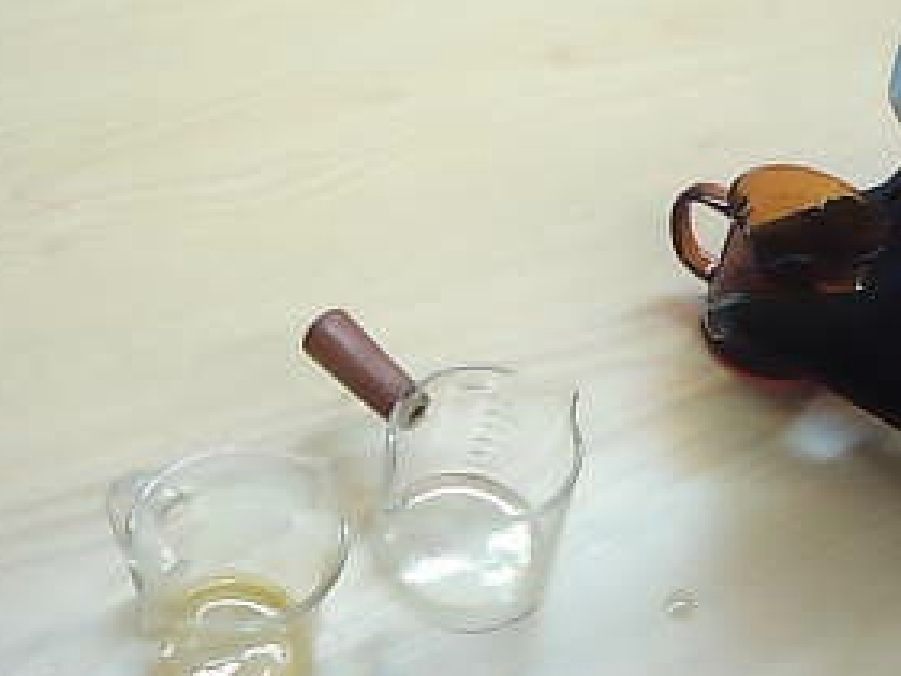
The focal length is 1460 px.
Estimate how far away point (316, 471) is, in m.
0.491
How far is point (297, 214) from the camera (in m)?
0.584
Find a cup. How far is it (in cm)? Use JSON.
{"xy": [230, 535], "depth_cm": 46.8}
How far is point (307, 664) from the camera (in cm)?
43.9
